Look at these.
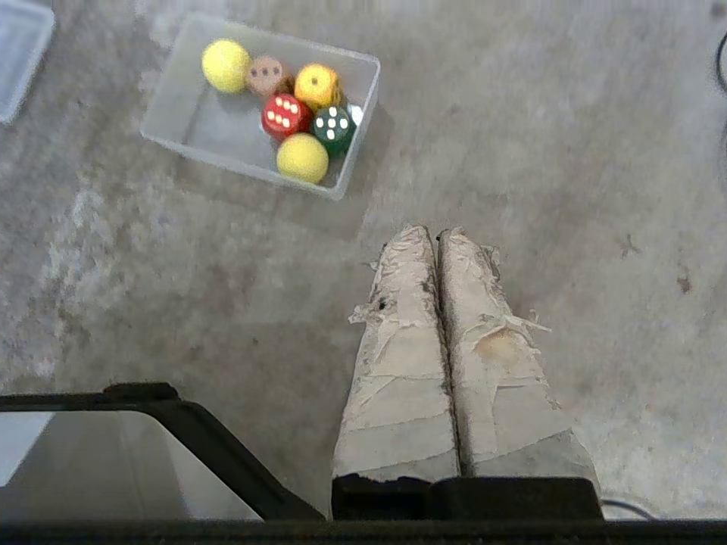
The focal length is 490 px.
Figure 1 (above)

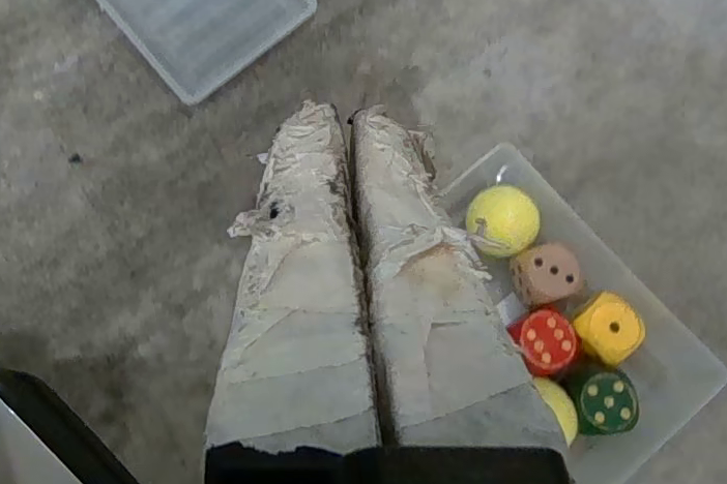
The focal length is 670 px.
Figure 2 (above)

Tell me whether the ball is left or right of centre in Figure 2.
Right.

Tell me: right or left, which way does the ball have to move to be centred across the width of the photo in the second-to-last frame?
Right.

